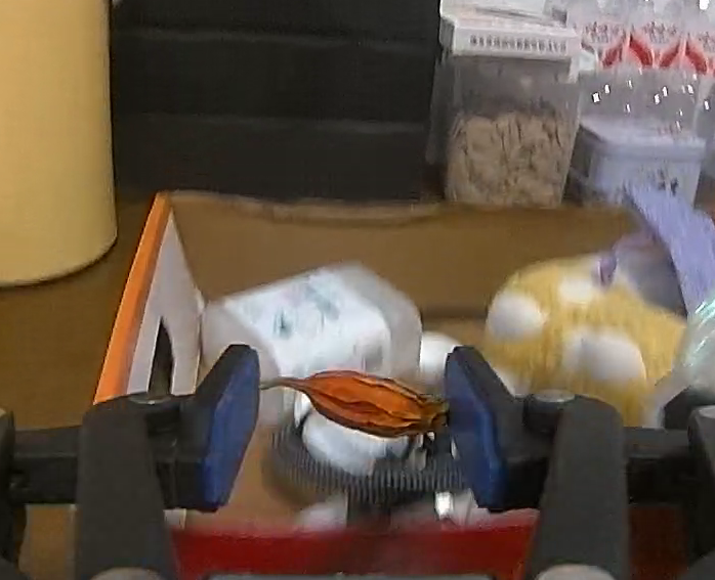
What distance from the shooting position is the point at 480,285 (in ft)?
1.40

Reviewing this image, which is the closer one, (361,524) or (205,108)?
(361,524)

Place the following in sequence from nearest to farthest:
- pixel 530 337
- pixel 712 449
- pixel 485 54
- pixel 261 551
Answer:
pixel 712 449, pixel 261 551, pixel 530 337, pixel 485 54

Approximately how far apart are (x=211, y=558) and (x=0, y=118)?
292mm

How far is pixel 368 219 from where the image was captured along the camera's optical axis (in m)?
0.40

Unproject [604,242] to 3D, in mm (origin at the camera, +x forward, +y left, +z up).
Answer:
(423, -141, 25)

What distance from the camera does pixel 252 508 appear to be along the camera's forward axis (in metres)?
0.29

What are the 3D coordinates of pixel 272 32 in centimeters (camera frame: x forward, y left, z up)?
(52.3, 6.1, 18.3)

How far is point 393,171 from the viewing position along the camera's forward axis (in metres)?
0.57

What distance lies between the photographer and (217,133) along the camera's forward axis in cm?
54.9

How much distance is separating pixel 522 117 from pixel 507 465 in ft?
1.62

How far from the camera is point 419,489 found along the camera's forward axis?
0.27m

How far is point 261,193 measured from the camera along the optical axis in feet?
1.88

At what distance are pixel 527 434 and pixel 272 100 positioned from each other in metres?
0.47

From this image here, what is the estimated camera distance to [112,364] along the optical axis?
0.24 m

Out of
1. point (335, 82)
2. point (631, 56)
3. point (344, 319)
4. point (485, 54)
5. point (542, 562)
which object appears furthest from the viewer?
point (631, 56)

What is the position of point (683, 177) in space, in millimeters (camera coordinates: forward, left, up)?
(601, -276, 89)

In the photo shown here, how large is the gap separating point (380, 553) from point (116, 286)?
0.956 feet

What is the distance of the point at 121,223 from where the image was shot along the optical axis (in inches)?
20.13

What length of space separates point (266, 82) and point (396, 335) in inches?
10.70

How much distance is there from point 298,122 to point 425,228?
0.622 feet

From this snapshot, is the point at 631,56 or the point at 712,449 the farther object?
the point at 631,56
